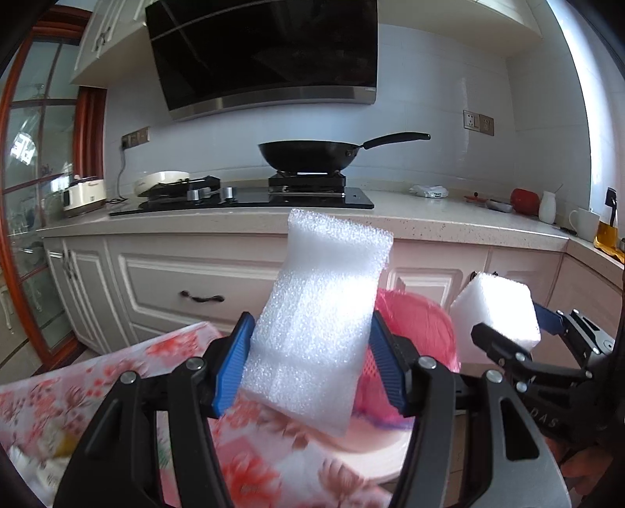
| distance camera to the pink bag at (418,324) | 387 mm |
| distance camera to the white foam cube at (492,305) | 142 mm |
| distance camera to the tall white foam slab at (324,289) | 123 mm |
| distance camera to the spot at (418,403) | 61 mm |
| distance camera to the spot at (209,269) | 524 mm |
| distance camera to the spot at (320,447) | 213 mm |
